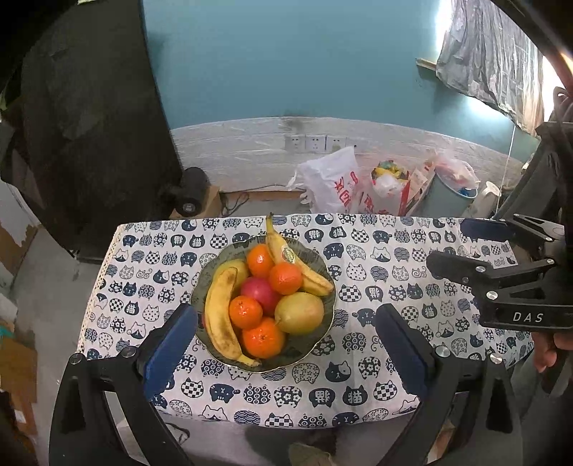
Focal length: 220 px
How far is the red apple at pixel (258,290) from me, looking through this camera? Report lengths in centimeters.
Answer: I'd say 32.3 centimeters.
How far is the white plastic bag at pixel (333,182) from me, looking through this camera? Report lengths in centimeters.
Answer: I'd say 80.1 centimeters.
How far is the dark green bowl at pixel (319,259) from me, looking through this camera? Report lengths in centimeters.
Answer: I'd say 36.4 centimeters.
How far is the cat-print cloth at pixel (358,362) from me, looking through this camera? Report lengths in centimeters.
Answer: I'd say 28.7 centimeters.
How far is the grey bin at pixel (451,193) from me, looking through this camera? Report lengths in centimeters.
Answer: I'd say 71.6 centimeters.
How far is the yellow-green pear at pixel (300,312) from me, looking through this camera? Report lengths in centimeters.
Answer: I'd say 28.9 centimeters.
